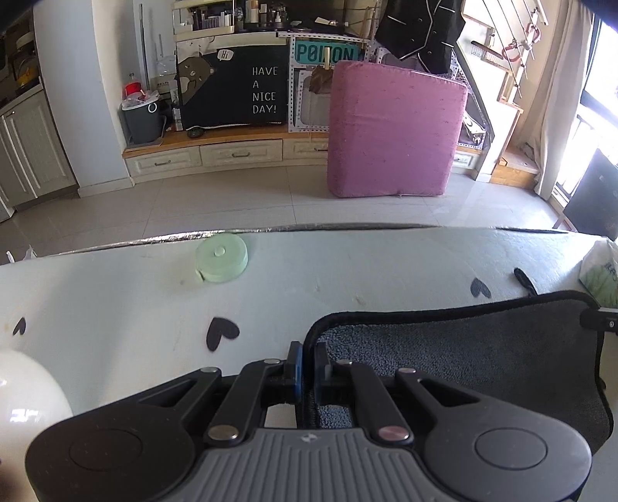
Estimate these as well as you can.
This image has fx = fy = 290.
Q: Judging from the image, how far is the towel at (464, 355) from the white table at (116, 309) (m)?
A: 0.308 metres
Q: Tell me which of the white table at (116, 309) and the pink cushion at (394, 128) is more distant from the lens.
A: the pink cushion
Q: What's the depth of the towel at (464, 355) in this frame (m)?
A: 0.207 metres
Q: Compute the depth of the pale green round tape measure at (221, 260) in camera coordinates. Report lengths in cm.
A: 25.0 centimetres
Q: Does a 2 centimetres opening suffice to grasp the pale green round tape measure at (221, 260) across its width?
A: no
